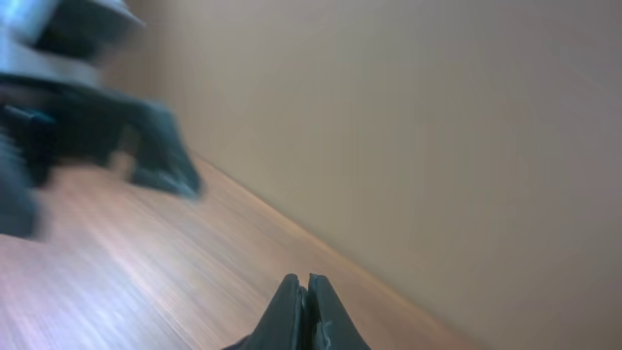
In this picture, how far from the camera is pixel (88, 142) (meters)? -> 0.224
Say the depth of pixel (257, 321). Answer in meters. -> 0.545
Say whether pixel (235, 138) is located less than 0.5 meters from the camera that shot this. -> no
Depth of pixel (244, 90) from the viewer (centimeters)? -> 81.5
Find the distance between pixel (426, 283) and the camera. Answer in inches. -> 26.2
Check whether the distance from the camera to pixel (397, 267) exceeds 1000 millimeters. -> no
